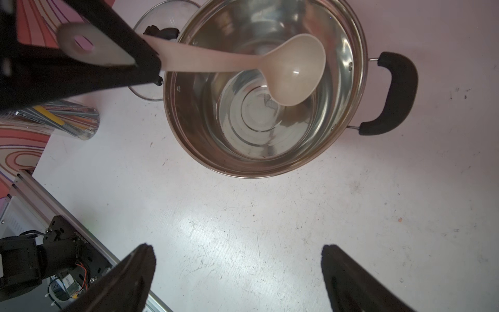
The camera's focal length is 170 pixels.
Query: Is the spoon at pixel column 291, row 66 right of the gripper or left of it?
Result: right
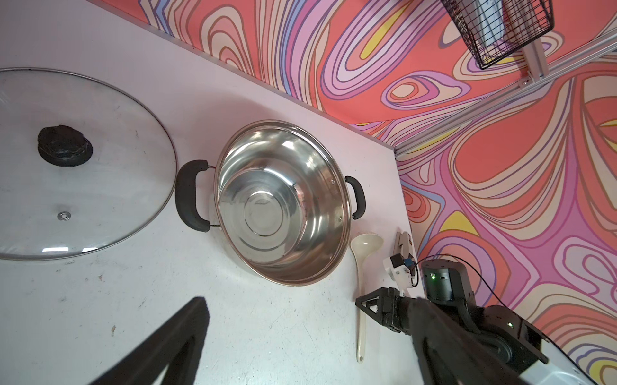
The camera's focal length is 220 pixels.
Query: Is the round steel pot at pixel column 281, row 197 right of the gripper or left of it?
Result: left
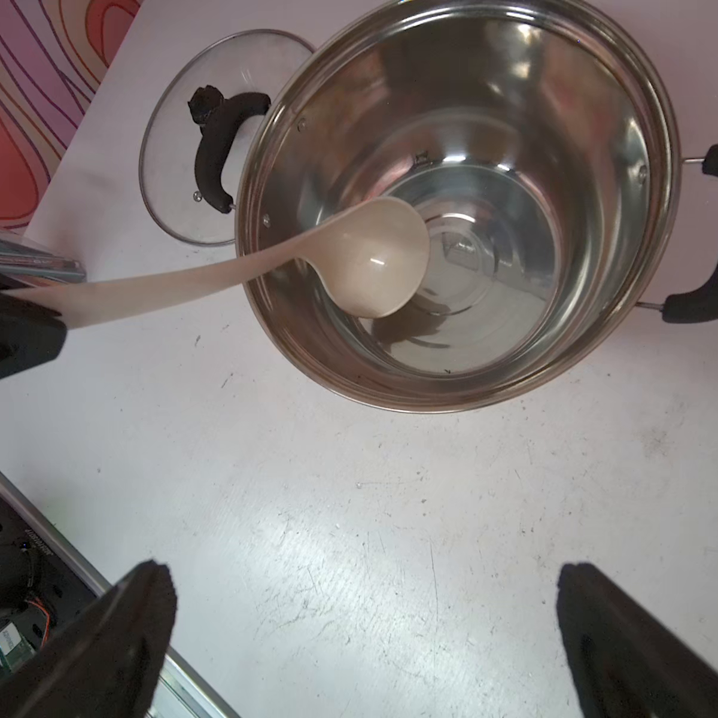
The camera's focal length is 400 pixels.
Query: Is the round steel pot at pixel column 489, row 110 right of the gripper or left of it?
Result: right
